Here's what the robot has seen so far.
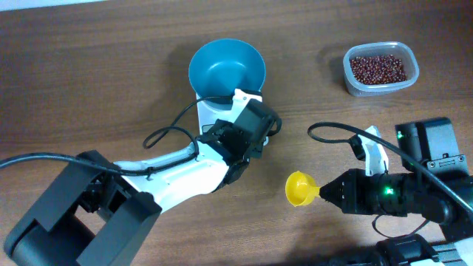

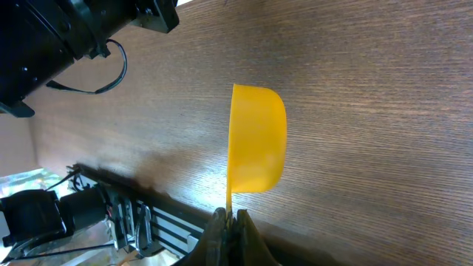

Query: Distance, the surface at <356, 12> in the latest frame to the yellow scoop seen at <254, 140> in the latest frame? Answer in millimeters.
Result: about 139 millimeters
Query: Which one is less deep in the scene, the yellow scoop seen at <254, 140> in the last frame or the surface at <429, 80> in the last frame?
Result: the yellow scoop seen at <254, 140> in the last frame
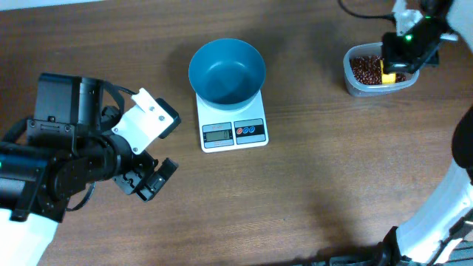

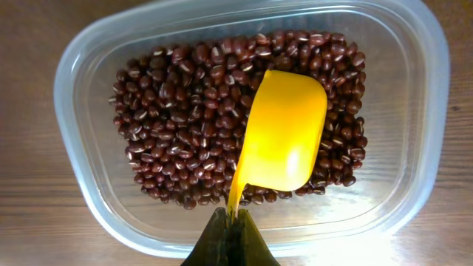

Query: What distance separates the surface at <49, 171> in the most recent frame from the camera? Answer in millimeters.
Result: about 207 millimeters
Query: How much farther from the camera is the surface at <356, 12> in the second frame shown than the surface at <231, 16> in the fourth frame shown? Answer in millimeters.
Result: 26 millimeters
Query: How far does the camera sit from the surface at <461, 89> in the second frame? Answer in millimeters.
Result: about 145 millimeters
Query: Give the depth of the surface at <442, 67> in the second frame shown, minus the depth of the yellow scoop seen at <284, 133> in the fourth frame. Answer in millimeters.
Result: 43 millimeters
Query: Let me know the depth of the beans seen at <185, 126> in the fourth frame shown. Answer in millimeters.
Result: about 124 millimeters
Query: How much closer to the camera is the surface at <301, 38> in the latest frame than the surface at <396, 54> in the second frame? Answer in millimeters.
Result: 44 millimeters
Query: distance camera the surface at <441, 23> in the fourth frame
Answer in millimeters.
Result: about 144 millimeters
